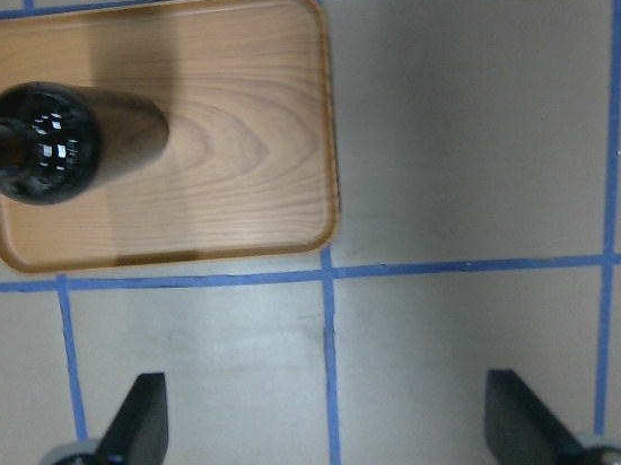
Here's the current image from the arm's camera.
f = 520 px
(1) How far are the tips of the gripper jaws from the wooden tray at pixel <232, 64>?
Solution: Approx. 0.33 m.
